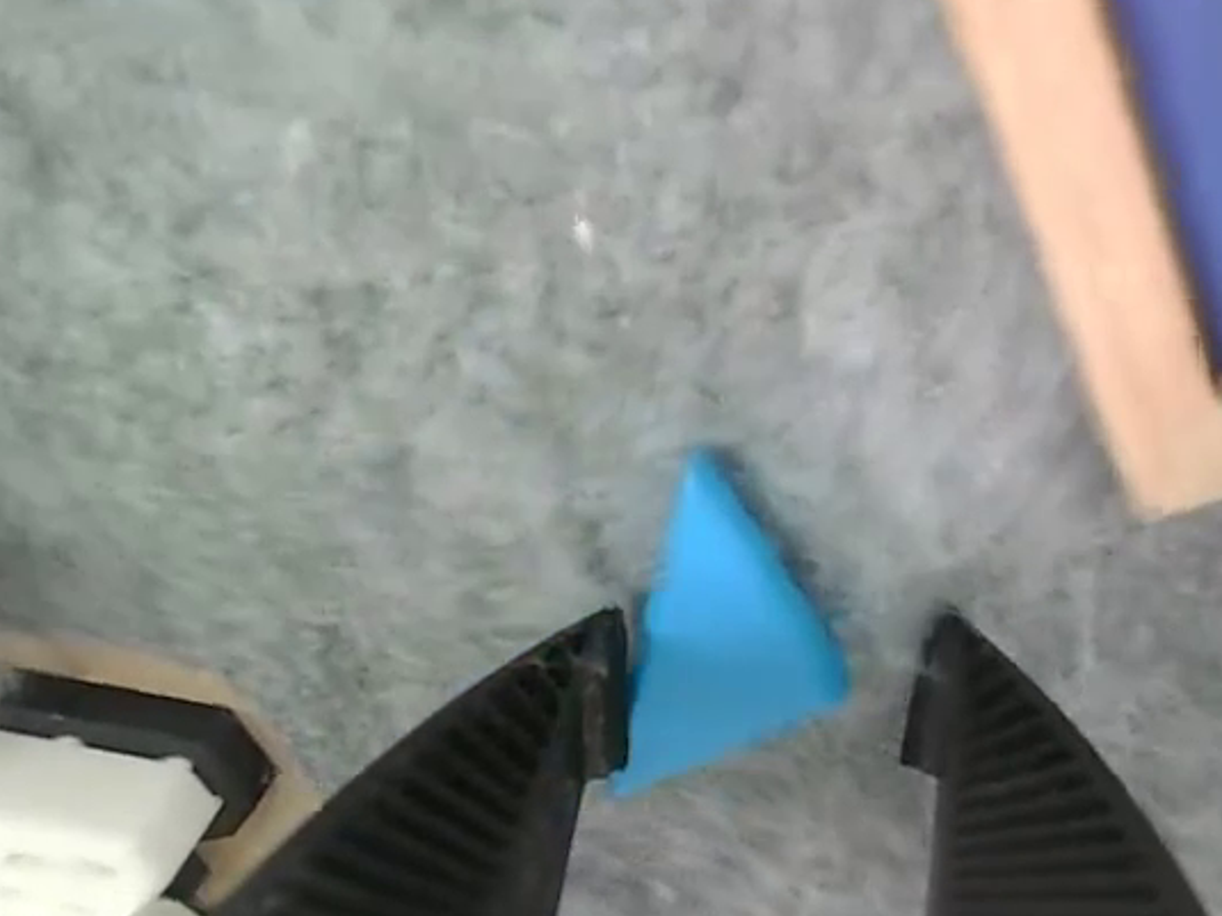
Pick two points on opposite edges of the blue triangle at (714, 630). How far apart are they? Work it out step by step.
Physical span: about 2.3 cm
Edges: (637, 618), (842, 650)
Span in the image = sqrt((842 - 637)^2 + (650 - 618)^2) = 207 px
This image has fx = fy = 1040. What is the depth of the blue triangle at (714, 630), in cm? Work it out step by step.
Depth = focal length * physical span / span in the image = 1040 * 2.3 / 207 = 11.6 cm
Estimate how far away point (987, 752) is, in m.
0.098
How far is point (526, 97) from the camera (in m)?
0.093
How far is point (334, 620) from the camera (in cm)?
12.5
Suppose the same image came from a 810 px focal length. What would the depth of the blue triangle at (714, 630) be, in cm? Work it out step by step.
Depth = focal length * physical span / span in the image = 810 * 2.3 / 207 = 9.0 cm
